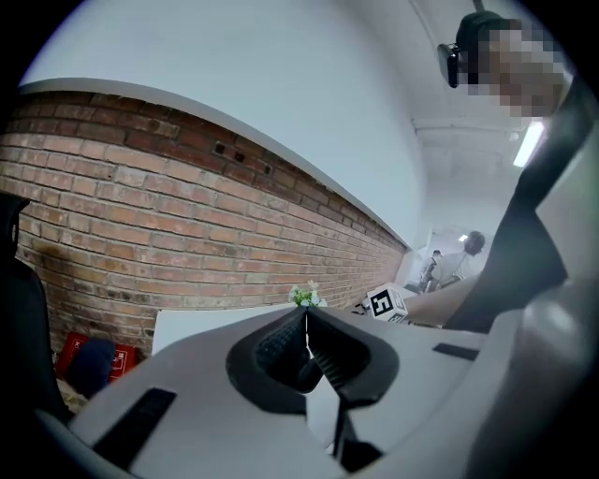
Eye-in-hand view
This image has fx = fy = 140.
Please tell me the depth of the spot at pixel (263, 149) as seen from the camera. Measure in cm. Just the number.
49.5
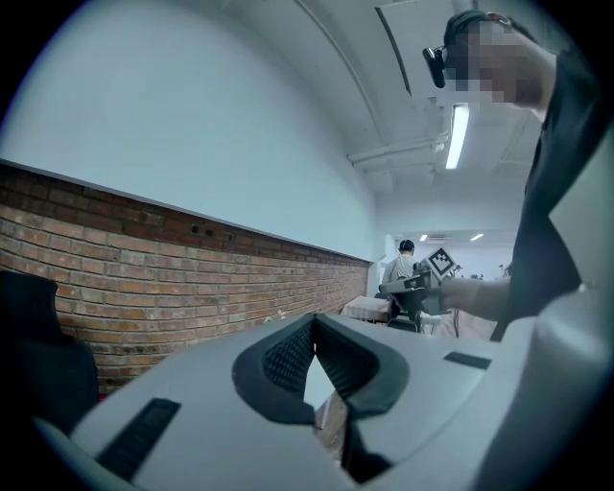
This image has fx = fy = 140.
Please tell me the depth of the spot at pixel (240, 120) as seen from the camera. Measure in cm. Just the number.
61.7
